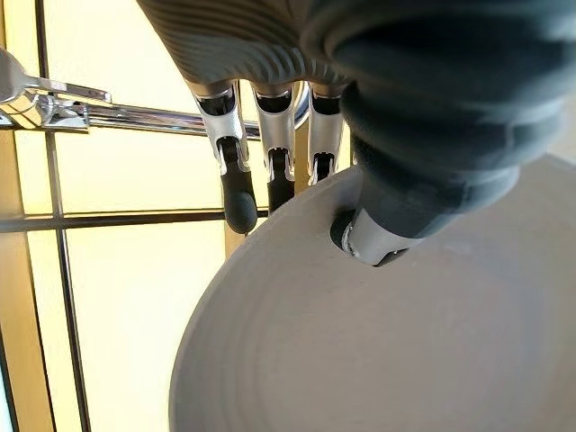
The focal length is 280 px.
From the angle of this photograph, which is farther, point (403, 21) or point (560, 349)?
point (560, 349)

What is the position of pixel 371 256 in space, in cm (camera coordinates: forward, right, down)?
(9.4, 2.6, 0.8)

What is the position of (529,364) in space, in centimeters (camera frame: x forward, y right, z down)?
(13.4, 11.2, 6.4)

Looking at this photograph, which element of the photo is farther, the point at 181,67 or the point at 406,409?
the point at 406,409

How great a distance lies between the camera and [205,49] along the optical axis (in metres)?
0.069

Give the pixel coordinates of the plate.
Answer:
(405, 342)

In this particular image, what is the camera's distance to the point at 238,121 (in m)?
0.130

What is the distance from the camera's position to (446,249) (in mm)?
126

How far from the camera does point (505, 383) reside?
13.8 cm

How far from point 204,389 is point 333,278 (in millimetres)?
69

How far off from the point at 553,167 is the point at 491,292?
0.056m

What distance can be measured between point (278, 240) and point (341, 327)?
5.5 centimetres

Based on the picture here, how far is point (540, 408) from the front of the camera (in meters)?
0.143

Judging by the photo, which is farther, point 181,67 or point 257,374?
point 257,374

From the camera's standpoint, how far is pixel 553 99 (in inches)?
1.72

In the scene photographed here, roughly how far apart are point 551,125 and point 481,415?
156mm

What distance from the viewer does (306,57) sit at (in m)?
0.067

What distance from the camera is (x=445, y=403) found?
141 mm
